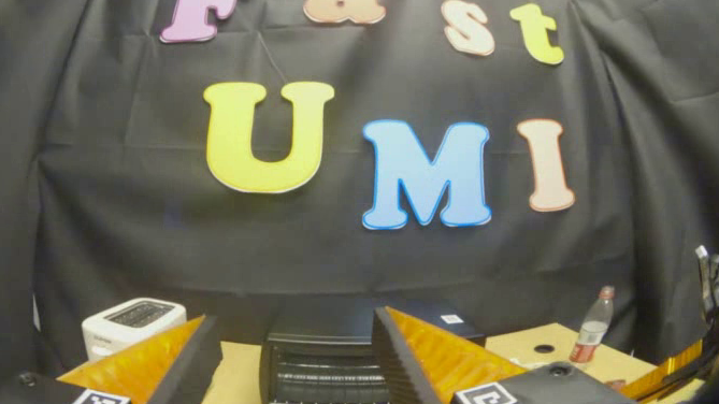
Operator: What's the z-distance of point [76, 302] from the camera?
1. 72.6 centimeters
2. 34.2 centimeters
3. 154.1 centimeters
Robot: 1
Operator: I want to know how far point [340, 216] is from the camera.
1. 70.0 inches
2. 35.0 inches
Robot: 2
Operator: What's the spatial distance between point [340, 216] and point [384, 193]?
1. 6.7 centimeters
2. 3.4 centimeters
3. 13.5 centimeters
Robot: 3
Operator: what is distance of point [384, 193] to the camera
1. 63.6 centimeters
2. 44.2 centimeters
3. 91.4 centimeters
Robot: 3
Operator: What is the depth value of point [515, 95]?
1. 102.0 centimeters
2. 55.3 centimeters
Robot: 1
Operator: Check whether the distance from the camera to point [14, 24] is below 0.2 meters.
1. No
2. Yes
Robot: 1
